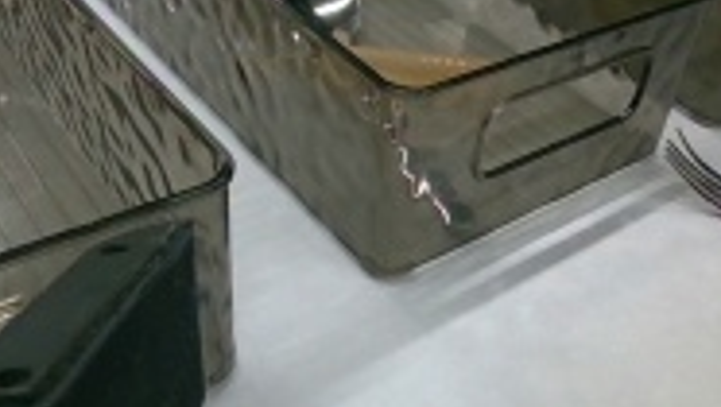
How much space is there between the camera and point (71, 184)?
31.1 centimetres

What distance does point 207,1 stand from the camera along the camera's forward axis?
32.2 cm

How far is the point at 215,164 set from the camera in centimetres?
21.3

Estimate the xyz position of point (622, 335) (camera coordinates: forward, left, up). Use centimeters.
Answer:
(27.2, -8.7, -4.4)

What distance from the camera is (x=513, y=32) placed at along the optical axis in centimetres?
40.7

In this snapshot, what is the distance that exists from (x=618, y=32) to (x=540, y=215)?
7.6cm

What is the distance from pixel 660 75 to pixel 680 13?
27 mm

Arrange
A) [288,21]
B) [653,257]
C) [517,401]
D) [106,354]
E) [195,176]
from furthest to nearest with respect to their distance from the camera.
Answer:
[653,257] → [288,21] → [517,401] → [195,176] → [106,354]

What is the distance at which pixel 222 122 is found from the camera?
34.7cm

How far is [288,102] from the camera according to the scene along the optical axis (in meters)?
0.29

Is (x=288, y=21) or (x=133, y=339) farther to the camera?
(x=288, y=21)

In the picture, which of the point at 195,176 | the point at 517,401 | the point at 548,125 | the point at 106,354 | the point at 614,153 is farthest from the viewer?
the point at 548,125

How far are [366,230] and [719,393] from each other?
124 mm

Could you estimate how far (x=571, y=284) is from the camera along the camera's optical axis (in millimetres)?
289

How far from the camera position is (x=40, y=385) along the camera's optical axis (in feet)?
0.23

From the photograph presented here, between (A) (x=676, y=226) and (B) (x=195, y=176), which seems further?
(A) (x=676, y=226)

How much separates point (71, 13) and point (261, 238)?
0.10 m

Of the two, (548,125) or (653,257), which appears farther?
(548,125)

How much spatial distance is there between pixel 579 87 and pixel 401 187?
15.5cm

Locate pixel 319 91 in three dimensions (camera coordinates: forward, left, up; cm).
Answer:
(27.2, 1.2, 3.6)

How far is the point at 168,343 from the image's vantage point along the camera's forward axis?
92mm

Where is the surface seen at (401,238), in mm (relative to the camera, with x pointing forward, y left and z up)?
(275, -14, -11)
